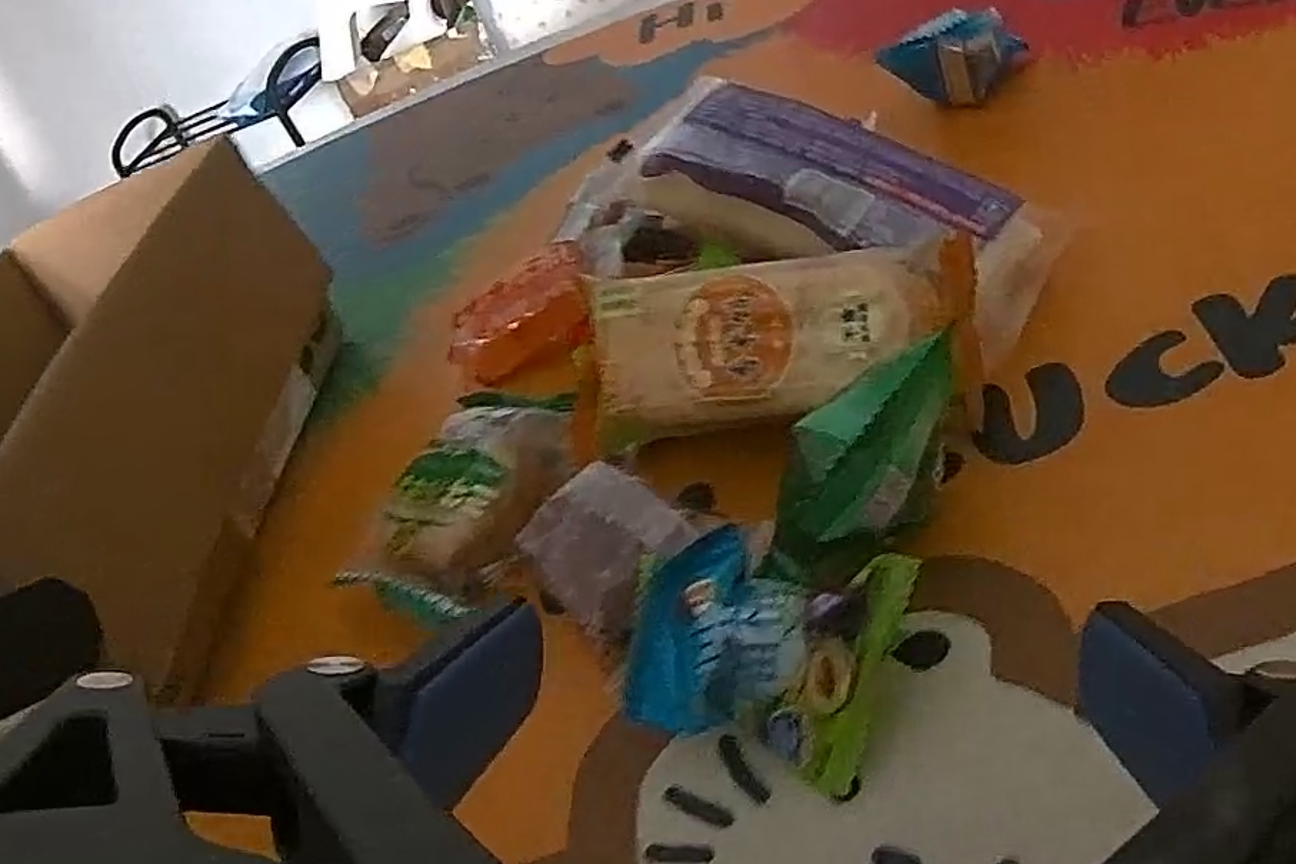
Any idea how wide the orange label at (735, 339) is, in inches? About 1.2 in.
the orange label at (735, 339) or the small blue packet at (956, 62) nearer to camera The orange label.
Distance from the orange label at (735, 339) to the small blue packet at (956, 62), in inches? About 6.1 in.
